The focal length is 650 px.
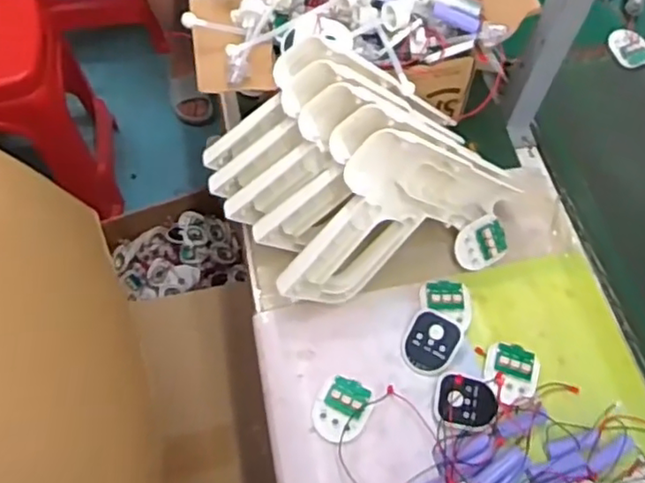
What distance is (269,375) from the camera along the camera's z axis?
0.60 m

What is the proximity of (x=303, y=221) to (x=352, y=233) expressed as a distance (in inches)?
2.52

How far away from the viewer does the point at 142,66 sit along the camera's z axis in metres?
1.68

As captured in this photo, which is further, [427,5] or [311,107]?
[427,5]

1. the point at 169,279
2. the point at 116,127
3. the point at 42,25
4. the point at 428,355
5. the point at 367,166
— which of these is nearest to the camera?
the point at 367,166

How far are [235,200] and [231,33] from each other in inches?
6.65

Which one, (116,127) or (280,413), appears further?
(116,127)

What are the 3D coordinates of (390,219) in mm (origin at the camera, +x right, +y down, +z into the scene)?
(62, -21, 588)

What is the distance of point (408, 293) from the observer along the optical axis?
644mm

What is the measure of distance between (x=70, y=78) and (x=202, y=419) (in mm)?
963

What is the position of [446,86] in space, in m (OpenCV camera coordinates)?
(0.131, -0.164, 0.680)

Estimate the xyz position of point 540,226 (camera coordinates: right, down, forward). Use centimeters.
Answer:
(22.9, -1.6, 67.2)

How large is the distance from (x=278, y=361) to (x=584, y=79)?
1.736 ft

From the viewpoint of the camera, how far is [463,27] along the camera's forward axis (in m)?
0.64

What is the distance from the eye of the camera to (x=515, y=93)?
71.0 cm

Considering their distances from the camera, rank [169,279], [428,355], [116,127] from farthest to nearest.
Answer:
[116,127] > [169,279] > [428,355]

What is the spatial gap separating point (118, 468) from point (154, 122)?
126.6 cm

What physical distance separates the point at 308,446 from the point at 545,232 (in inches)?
13.02

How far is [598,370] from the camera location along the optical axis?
60.1 cm

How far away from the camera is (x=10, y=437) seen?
0.49 metres

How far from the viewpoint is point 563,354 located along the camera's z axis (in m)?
0.61

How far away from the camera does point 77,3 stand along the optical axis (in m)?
1.63

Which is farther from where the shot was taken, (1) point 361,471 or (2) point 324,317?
(2) point 324,317
